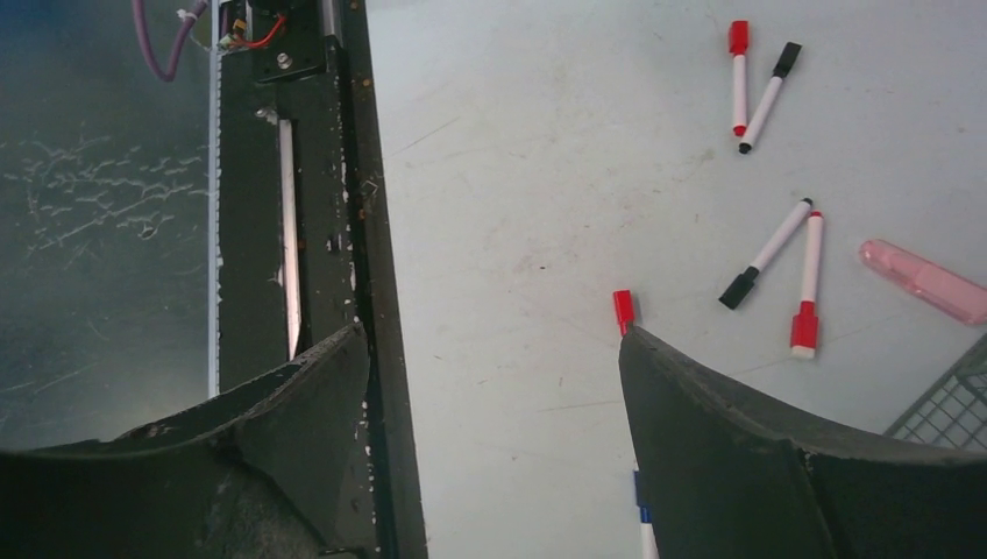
In this image, is the pink highlighter less than 200 millimeters from the tips of the fingers?

No.

How far to go forward till I'm level with the red-capped marker seen at x=807, y=320?

That'd be 114 millimeters.

side-to-side offset of the red-capped marker seen at x=807, y=320 from fingertips

Around 218 millimeters to the right.

